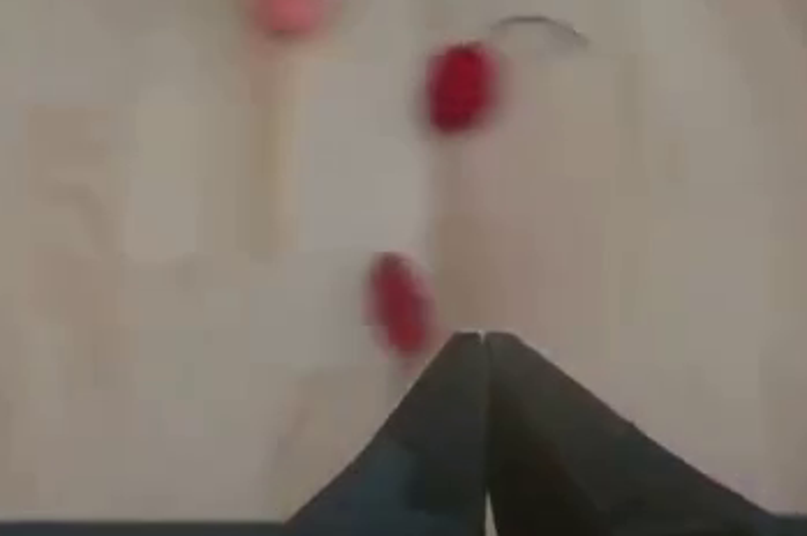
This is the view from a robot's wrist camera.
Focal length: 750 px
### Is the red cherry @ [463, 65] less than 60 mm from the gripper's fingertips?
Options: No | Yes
No

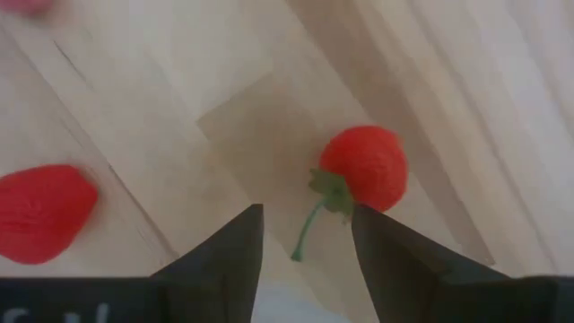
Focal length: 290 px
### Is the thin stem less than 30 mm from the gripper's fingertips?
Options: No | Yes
No

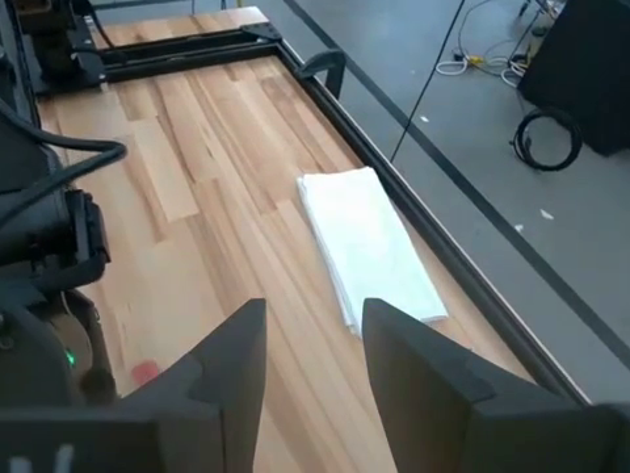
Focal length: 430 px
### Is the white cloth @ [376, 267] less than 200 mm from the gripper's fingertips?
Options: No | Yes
No

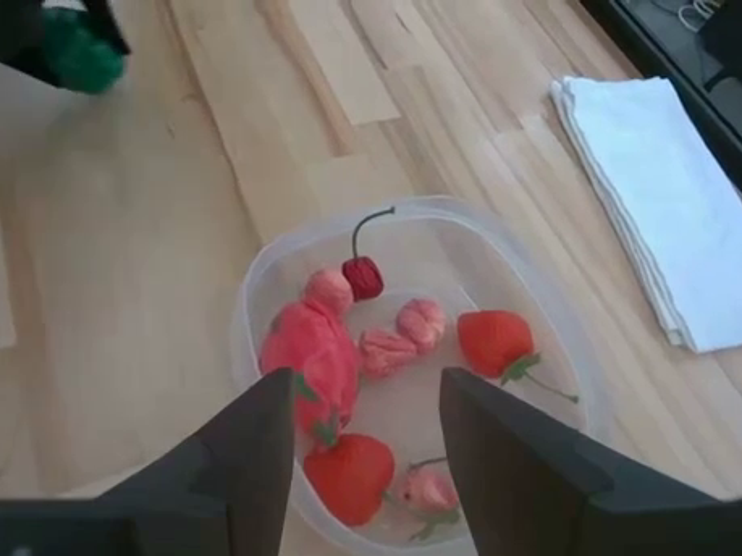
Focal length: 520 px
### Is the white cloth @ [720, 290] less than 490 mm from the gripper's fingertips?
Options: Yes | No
Yes

